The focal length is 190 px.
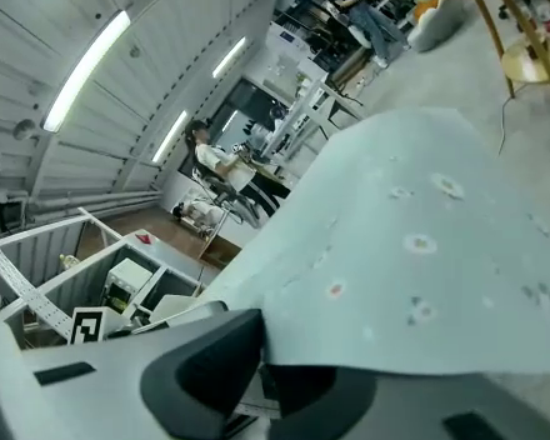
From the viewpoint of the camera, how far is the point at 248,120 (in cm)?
471.7

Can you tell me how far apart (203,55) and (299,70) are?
9.622 feet

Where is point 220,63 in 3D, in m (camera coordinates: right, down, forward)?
(-1.071, -3.214, 3.059)

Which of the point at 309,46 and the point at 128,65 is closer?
the point at 128,65

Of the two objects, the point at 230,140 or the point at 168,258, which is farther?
the point at 230,140

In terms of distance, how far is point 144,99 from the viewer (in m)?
2.31

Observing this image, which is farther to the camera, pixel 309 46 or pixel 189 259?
pixel 309 46

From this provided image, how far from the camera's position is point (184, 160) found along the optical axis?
4.41 metres

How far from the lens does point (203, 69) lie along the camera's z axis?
2.94 m

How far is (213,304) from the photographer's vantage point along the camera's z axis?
17.6 centimetres

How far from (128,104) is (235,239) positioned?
260.9 cm

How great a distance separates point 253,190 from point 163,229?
303.5 cm

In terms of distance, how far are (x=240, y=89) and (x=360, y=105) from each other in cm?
366.2

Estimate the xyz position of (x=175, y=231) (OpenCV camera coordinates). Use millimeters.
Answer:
(-2244, 279, 3919)

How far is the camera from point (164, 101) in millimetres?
2817

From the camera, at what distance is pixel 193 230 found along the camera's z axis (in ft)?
15.14

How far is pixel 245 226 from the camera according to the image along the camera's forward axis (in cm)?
273.2

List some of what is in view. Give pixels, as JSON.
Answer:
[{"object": "tablecloth", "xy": [425, 261]}]
